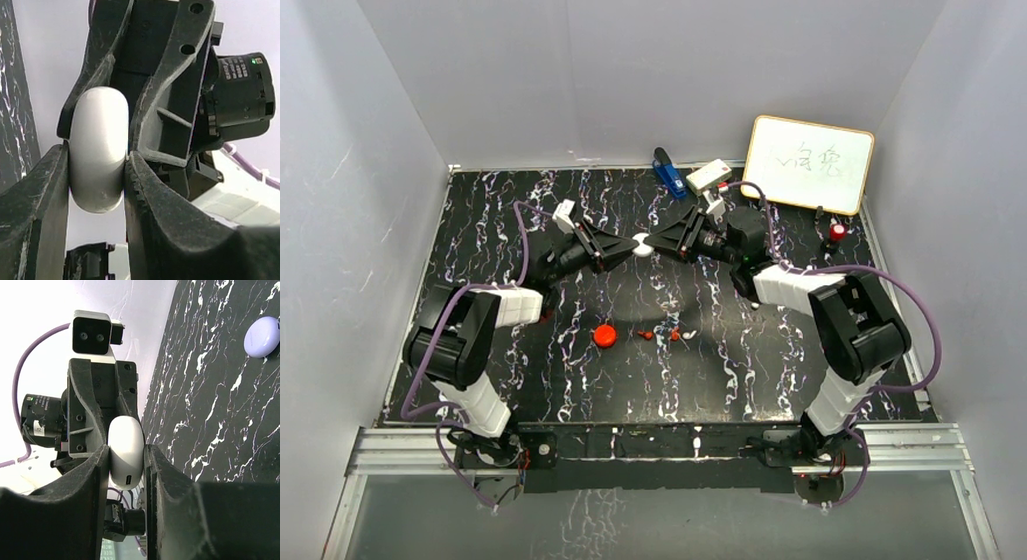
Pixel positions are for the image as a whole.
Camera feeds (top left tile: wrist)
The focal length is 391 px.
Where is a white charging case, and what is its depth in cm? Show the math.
Pixel: (99, 137)
Opposite edges: (98, 86), (98, 212)
Span in pixels = 212 - 86 = 126 px
True span ≈ 4.7 cm
Depth = focal length × true span / span in pixels = 391 × 4.7 / 126 = 14.6 cm
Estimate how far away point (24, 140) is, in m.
0.68
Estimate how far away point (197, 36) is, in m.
0.21
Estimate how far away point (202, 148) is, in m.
0.33
